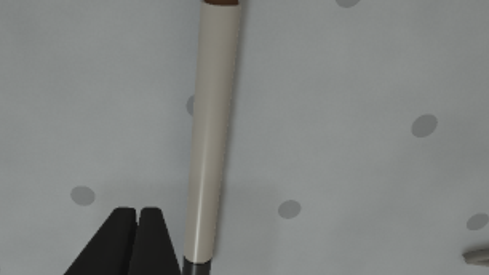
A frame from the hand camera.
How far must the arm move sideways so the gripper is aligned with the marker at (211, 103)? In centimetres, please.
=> 1.5cm to the right, approximately.
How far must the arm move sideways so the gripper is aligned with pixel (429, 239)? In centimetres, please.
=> 11.0cm to the right, approximately.
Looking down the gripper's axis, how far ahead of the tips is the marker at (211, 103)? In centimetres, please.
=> About 6.1cm along the axis.
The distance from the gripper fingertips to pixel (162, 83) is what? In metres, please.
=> About 0.072m from pixel (162, 83).
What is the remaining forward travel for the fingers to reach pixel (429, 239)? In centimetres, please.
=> Something like 7.8cm.
